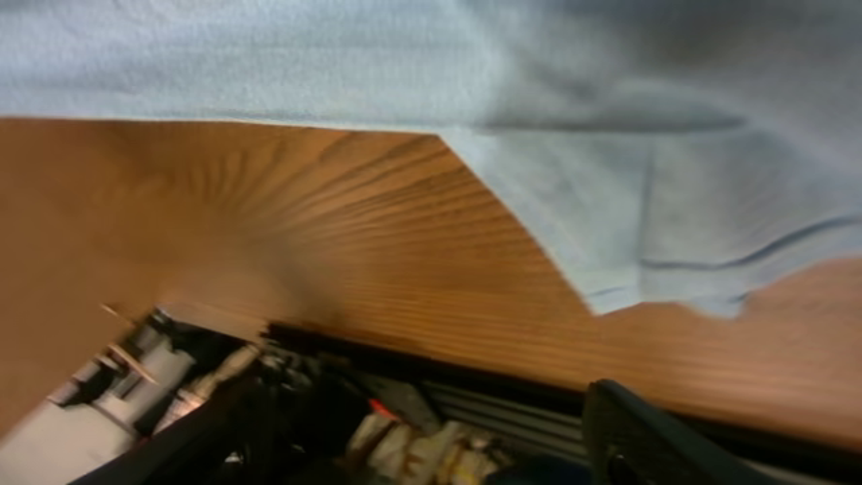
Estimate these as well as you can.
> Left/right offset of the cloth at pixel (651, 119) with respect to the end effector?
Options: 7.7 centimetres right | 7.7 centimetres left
7.7 centimetres right
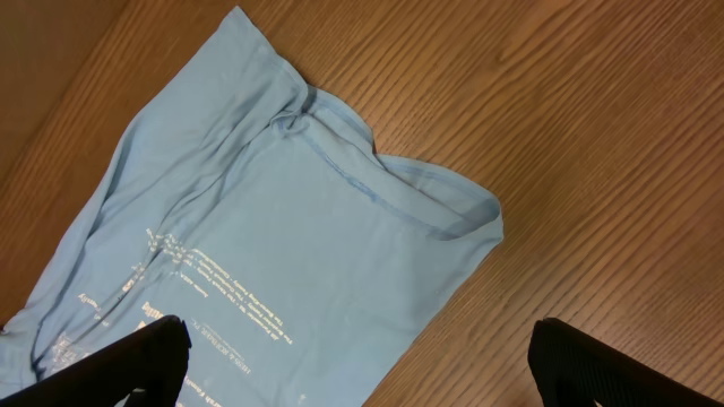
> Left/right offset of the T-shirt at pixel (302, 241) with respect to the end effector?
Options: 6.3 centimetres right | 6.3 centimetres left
6.3 centimetres left
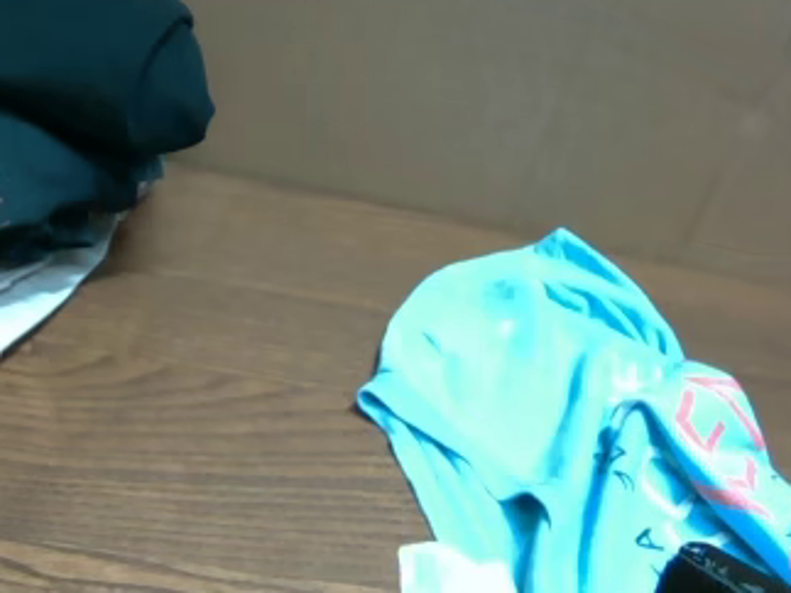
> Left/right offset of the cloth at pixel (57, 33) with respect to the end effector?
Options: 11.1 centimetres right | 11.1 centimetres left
11.1 centimetres left
